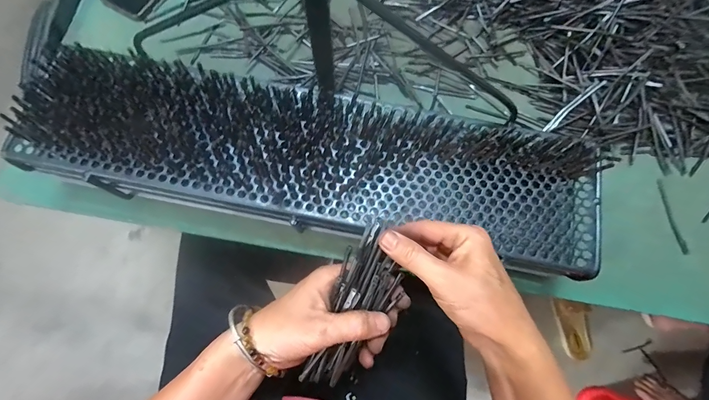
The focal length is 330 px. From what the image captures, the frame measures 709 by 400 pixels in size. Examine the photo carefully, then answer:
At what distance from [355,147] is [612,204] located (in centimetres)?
35.9

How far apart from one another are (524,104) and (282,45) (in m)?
0.357

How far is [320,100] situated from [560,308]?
0.954m

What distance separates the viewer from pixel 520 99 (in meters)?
0.459

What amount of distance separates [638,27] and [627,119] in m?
0.121

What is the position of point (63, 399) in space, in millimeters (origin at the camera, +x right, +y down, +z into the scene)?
(-821, 560, 916)

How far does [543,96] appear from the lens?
46.1 cm

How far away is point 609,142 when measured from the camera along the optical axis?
427 millimetres

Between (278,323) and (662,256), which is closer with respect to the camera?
(278,323)

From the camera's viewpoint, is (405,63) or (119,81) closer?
(119,81)

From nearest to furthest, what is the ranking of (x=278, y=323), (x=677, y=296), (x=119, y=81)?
(x=278, y=323), (x=119, y=81), (x=677, y=296)

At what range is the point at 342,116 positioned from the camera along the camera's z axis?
345mm

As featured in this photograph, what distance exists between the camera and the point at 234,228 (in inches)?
15.99

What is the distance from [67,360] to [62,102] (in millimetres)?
1017

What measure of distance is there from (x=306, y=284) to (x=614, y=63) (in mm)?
503

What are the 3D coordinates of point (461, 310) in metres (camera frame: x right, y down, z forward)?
(0.074, 0.077, 0.227)

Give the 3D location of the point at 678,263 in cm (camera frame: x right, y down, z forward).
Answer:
(40.7, 7.9, 41.3)

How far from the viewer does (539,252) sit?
321 millimetres

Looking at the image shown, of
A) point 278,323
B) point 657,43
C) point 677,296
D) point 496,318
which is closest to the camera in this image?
point 496,318

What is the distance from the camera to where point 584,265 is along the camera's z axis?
0.320m

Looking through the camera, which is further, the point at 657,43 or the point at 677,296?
the point at 657,43

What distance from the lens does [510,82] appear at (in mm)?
464

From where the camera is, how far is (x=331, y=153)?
33.7 centimetres
